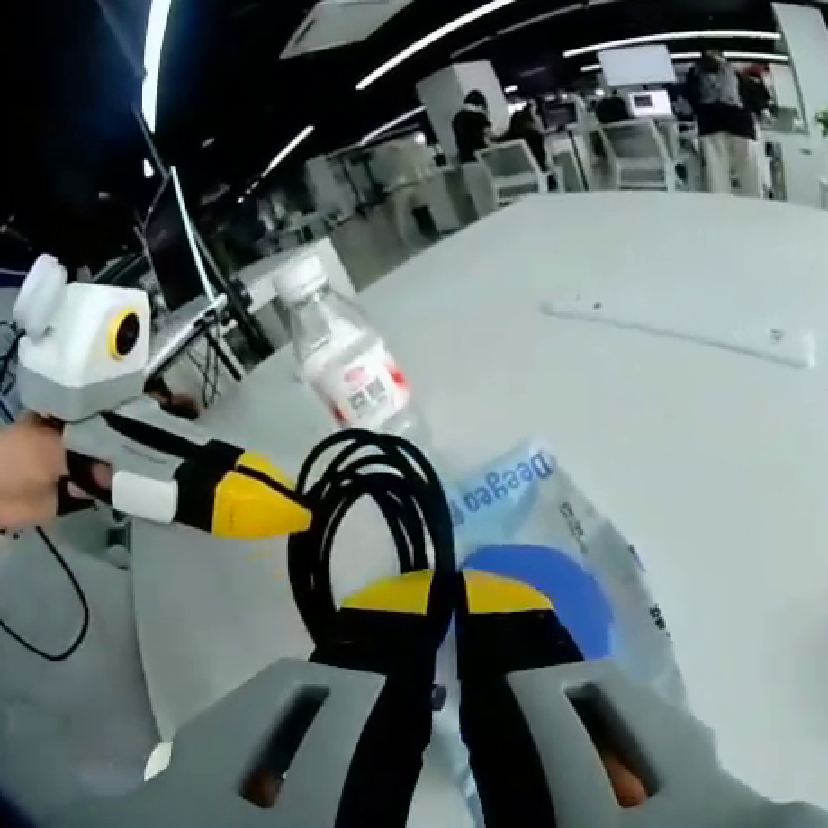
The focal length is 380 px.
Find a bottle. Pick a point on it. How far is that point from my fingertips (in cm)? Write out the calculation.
Where the fingertips would meet: pixel (472, 559), depth ≈ 12.8 cm
Bottle: pixel (346, 364), depth ≈ 22.3 cm
Ahead = object depth − fingertip depth = 22.3 − 12.8 = 9.5 cm
Right of the fingertips ≈ -6.8 cm
Down from the fingertips ≈ -7.9 cm
Straight-line distance = √(ahead² + right² + down²) = √(9.5² + (-6.8)² + (-7.9)²) = 14.1 cm
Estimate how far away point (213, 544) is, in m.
0.312
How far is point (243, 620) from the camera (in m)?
0.232
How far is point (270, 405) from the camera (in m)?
0.494
